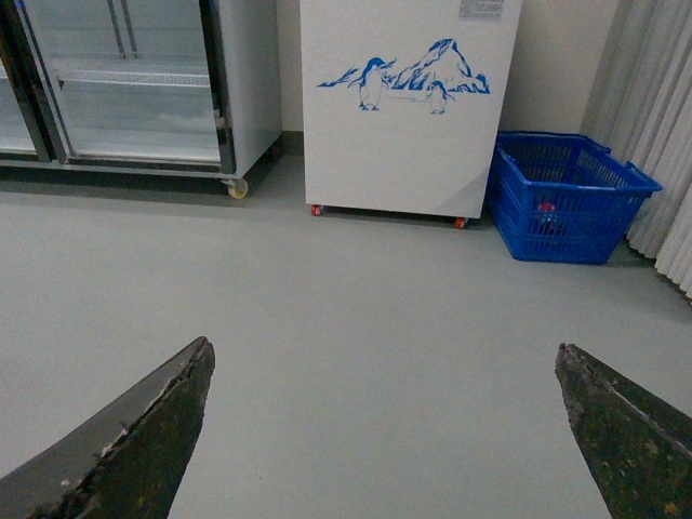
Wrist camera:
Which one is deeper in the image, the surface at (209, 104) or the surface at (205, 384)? The surface at (209, 104)
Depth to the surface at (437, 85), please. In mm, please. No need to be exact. Approx. 1113 mm
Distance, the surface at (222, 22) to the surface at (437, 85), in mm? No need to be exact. Approx. 575 mm
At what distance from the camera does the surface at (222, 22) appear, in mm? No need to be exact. Approx. 1094 mm
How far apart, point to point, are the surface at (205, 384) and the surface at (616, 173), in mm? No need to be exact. Approx. 1344 mm
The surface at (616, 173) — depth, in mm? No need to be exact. Approx. 1163 mm
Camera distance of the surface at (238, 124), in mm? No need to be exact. Approx. 1263 mm
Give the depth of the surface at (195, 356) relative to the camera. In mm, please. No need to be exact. Approx. 91 mm
